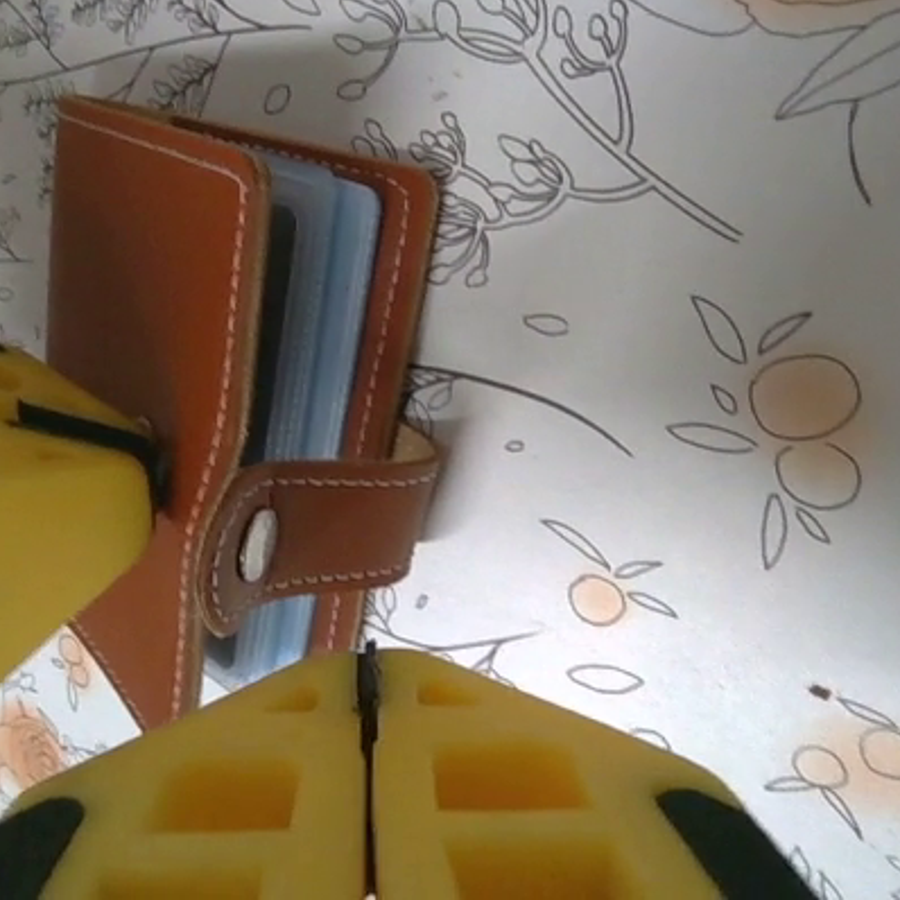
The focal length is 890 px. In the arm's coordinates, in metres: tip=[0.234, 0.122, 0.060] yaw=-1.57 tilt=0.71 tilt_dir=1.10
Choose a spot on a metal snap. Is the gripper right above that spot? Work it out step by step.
Metal snap: at (261, 539)
Going straight down, the gripper lands at: (565, 552)
Error right in the image ~ -0.027 m
Error up in the image ~ 0.007 m
Image right, in the arm's axes = (cos(yaw), sin(yaw)) = (cos(-1.57), sin(-1.57)) = (0.001, -1.000)
Image up, in the arm's axes = (-sin(yaw), cos(yaw)) = (1.000, 0.001)
Move = error right * image right + error up * image up = -0.027 * (0.001, -1.000) + 0.007 * (1.000, 0.001) = (0.007, 0.027) m
Target = tip + move = (0.234, 0.122) + (0.007, 0.027) = (0.241, 0.149) m
Length of the move = sqrt(0.007**2 + 0.027**2) = 0.028 m
Lined up (within 0.02 m)? 0.028 >= 0.02, so no
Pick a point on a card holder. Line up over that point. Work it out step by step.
Card holder: at (159, 197)
Going straight down, the gripper lands at: (565, 552)
Error right in the image ~ -0.053 m
Error up in the image ~ 0.054 m
Image right, in the arm's axes = (cos(yaw), sin(yaw)) = (cos(-1.57), sin(-1.57)) = (0.001, -1.000)
Image up, in the arm's axes = (-sin(yaw), cos(yaw)) = (1.000, 0.001)
Move = error right * image right + error up * image up = -0.053 * (0.001, -1.000) + 0.054 * (1.000, 0.001) = (0.054, 0.053) m
Target = tip + move = (0.234, 0.122) + (0.054, 0.053) = (0.288, 0.175) m
Length of the move = sqrt(0.054**2 + 0.053**2) = 0.076 m
Lined up to begin with (within 0.02 m)? 0.076 >= 0.02, so no
